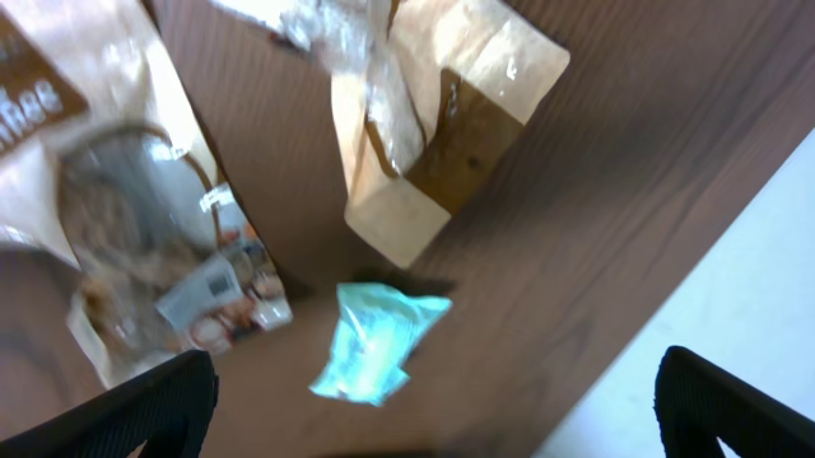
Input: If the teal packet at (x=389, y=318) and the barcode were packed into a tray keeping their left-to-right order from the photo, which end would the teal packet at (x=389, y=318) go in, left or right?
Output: right
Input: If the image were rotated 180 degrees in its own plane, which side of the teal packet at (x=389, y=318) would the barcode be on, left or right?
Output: right
